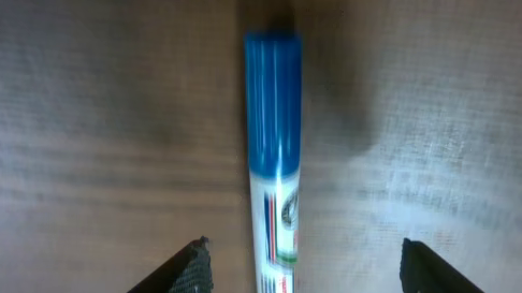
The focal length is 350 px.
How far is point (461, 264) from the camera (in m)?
0.143
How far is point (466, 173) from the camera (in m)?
0.121
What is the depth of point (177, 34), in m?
0.096
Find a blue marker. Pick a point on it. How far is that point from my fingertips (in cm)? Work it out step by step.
Where the fingertips would meet: pixel (307, 257), depth ≈ 9.5 cm
Blue marker: pixel (272, 48), depth ≈ 8.4 cm
Ahead = object depth - fingertip depth = 8.4 - 9.5 = -1.1 cm
Right of the fingertips ≈ -0.8 cm
Down from the fingertips ≈ -5.4 cm
Total distance = √(ahead² + right² + down²) = √((-1.1)² + (-0.8)² + (-5.4)²) = 5.6 cm
